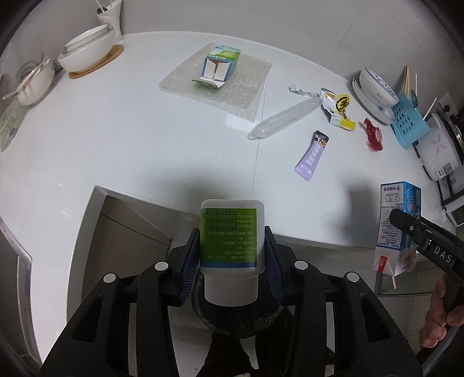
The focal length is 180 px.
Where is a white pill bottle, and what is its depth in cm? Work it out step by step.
Position in the image: (232, 261)
Opposite edges: (200, 252), (264, 253)
Apparent size = sqrt((264 - 200)^2 + (253 - 252)^2) = 64 px
Real size: about 3.7 cm
Distance = focal length * real size / apparent size = 180 * 3.7 / 64 = 10.4 cm
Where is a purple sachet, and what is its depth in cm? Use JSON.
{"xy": [306, 166], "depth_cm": 23.8}
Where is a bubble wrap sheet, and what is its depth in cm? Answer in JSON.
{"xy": [239, 97], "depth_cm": 27.6}
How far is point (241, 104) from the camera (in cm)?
27.0
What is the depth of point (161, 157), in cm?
21.5
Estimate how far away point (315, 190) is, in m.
0.231
